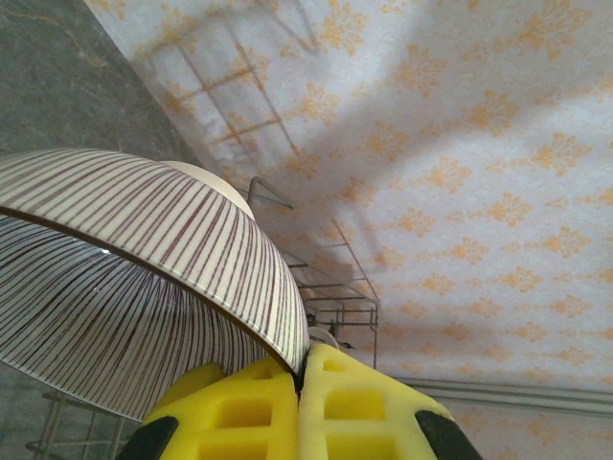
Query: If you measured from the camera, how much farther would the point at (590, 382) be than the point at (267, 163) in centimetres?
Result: 14.2
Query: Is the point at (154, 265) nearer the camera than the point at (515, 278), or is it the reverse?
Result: point at (154, 265)
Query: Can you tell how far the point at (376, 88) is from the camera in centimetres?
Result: 43.1
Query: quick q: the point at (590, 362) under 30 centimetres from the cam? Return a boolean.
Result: false
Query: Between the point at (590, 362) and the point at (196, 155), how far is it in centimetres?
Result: 76.1
